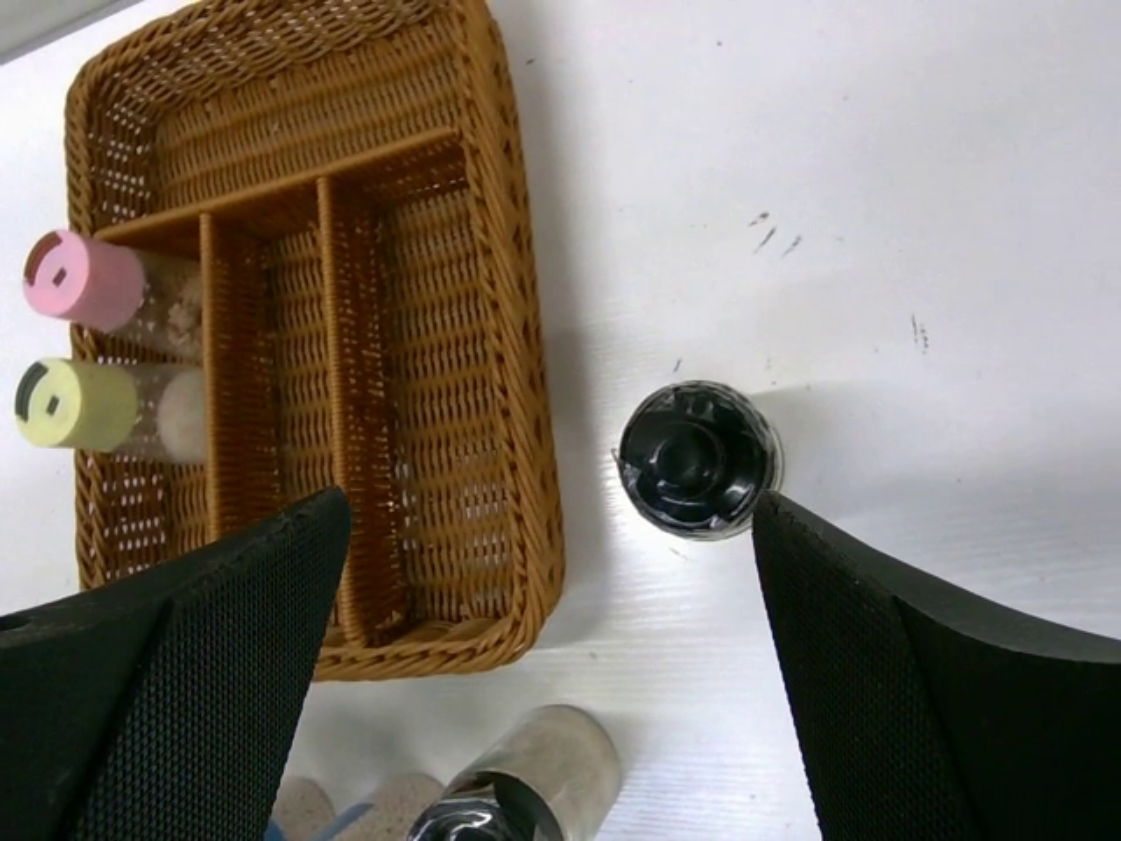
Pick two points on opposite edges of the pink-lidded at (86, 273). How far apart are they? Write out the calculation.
Actual size: about 4.4 cm
Opposite edges: (73, 321), (96, 240)
Size in the image = sqrt((96 - 73)^2 + (321 - 240)^2) = 84 px
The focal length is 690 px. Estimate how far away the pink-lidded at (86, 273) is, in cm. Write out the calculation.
Distance from the camera = focal length * actual size / size in the image = 690 * 4.4 / 84 = 36.1 cm
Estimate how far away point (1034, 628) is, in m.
0.076
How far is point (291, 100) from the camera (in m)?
0.449
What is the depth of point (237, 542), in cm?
10.8
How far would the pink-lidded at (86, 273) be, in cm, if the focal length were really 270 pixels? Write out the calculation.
Distance from the camera = focal length * actual size / size in the image = 270 * 4.4 / 84 = 14.1 cm
